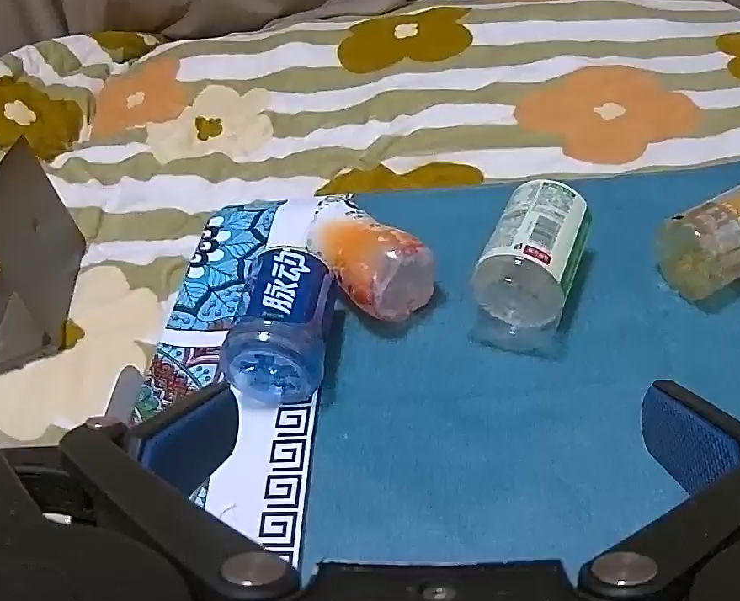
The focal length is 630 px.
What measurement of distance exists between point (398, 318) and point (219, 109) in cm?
86.4

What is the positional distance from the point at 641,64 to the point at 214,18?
1084mm

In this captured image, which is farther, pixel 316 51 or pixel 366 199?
pixel 316 51

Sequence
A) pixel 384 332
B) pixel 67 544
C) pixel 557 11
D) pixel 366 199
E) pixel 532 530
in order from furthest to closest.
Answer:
1. pixel 557 11
2. pixel 366 199
3. pixel 384 332
4. pixel 532 530
5. pixel 67 544

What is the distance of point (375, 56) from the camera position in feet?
3.721

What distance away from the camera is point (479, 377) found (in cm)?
39.1

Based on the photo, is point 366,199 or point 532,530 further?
point 366,199

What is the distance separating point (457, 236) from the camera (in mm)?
486

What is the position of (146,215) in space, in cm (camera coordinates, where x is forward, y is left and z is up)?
(93.7, 35.4, 12.7)

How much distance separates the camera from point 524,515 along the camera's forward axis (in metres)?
0.320

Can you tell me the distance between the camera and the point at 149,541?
0.228 ft

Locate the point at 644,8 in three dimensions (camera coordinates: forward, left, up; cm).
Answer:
(112.9, -57.1, 61.2)

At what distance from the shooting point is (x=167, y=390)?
42.3cm

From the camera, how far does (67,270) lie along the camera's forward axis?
0.836 metres

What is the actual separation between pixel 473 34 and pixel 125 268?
764 millimetres

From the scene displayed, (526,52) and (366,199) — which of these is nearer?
(366,199)

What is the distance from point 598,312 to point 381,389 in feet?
0.505

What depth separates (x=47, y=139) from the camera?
114.7cm

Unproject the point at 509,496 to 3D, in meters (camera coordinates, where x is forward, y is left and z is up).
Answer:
(0.330, -0.075, -0.109)

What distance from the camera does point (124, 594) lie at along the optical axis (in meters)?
0.059

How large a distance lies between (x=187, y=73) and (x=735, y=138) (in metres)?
1.056

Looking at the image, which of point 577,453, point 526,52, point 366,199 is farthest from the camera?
point 526,52

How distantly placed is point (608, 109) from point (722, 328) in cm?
63.6
